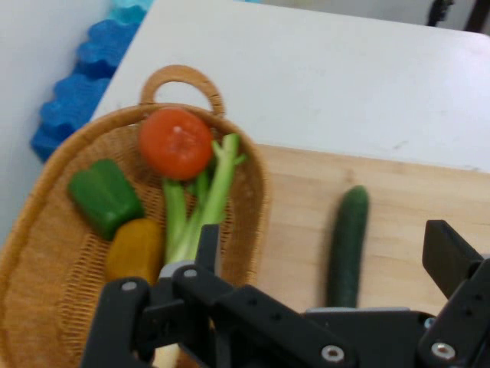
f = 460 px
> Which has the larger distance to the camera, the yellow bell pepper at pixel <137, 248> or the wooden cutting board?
wooden cutting board
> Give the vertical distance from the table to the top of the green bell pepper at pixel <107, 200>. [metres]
0.091
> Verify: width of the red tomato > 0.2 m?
no
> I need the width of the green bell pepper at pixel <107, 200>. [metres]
0.059
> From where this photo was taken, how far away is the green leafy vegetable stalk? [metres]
0.532
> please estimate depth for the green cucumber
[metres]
0.509
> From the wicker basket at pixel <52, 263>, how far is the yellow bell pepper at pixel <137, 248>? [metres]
0.113
